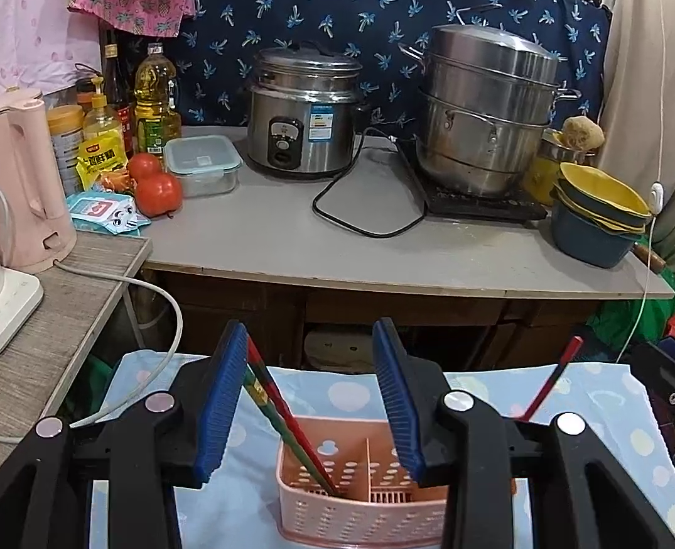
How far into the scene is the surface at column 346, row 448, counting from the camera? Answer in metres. 0.284 m
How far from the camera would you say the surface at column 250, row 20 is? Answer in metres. 0.820 m
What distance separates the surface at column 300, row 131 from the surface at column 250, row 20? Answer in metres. 0.408 m
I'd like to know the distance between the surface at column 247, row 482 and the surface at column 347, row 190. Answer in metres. 0.608 m
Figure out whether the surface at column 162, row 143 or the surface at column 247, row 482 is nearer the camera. the surface at column 247, row 482
